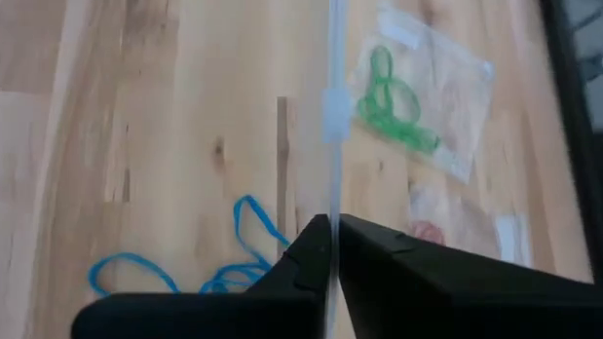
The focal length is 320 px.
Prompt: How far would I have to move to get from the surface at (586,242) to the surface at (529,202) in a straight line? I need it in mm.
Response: That's roughly 87 mm.

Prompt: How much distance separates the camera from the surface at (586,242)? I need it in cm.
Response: The surface at (586,242) sits about 35.8 cm away.

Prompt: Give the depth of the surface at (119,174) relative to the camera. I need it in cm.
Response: Roughly 24.2 cm from the viewpoint.

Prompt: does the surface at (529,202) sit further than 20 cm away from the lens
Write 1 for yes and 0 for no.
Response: 1

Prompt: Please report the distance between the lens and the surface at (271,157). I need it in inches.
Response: It's roughly 10.9 in from the lens.

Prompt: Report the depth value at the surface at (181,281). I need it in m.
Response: 0.237 m or so.

